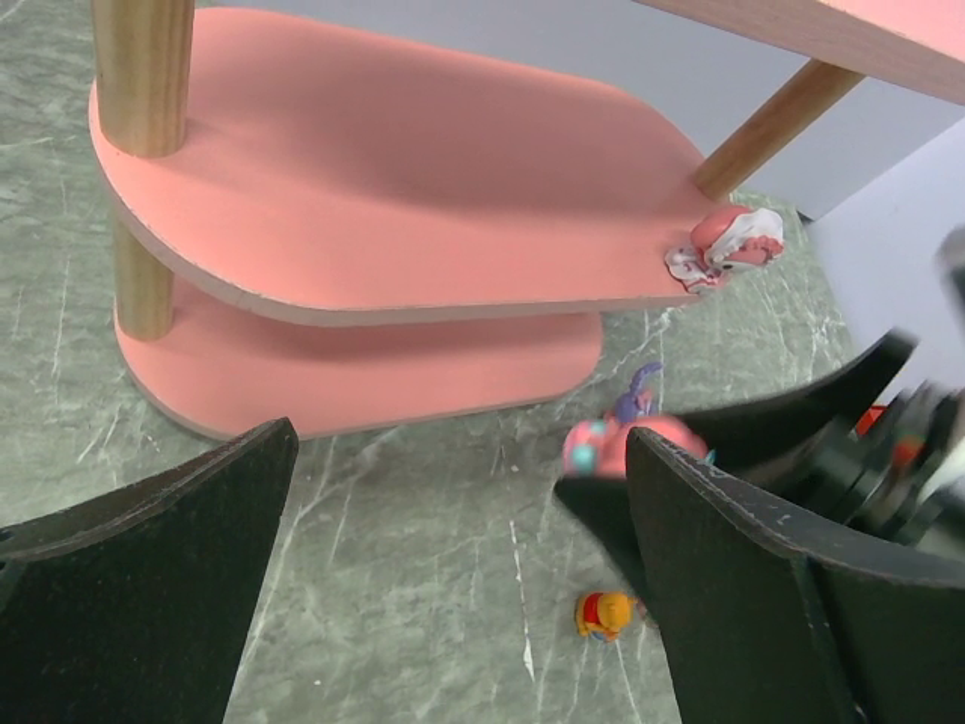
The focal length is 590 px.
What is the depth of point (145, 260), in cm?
29.7
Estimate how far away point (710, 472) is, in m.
0.109
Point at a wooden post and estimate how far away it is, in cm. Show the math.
Pixel: (819, 83)
Edge pixels: (760, 108), (789, 141)
Size in pixels = sqrt((789 - 760)^2 + (141 - 108)^2) = 44 px
True size: about 2.8 cm
Depth = focal length * true size / size in pixels = 590 * 2.8 / 44 = 37.5 cm
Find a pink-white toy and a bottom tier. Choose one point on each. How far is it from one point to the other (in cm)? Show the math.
Pink-white toy: pixel (739, 240), depth: about 31.9 cm
Bottom tier: pixel (229, 370), depth: about 38.2 cm
Offset in the image plane: about 31.1 cm
Depth offset = 38.2 - 31.9 = 6.3 cm
Total distance = sqrt(offset in the image plane^2 + depth offset^2) = sqrt(31.1^2 + 6.3^2) = 31.7 cm
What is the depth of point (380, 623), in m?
0.384
